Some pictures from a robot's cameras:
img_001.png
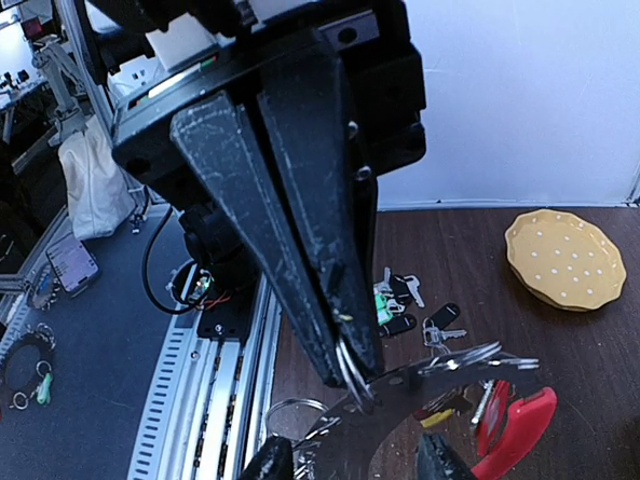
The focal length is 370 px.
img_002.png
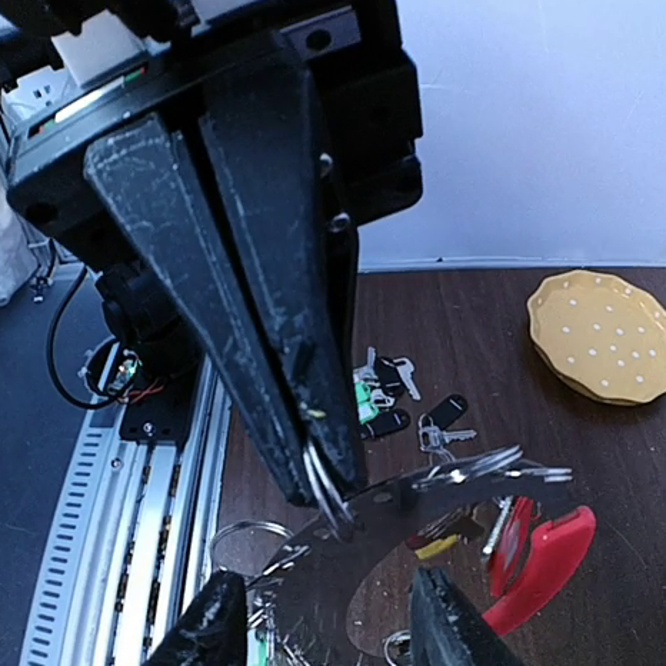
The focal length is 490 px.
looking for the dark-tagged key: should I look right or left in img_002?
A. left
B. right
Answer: B
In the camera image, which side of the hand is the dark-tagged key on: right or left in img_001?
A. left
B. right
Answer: B
